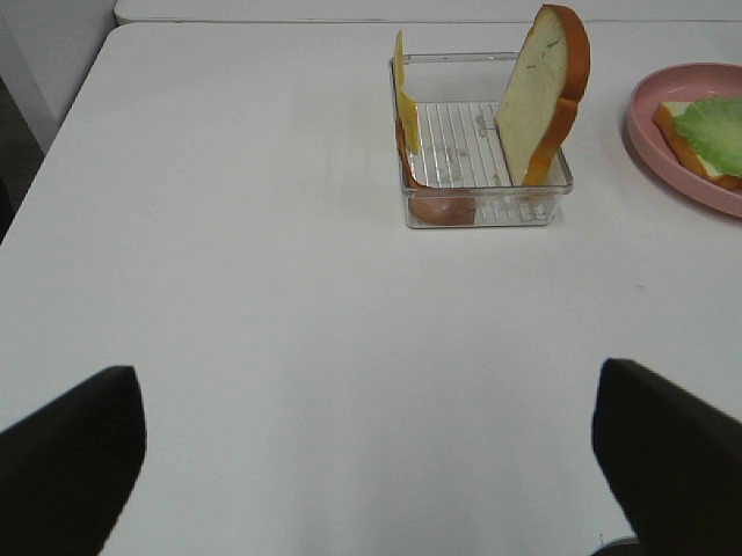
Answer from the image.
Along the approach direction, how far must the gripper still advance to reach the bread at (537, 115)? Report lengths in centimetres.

The bread at (537, 115): 36.8 cm.

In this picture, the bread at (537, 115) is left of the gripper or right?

Right, that's it.

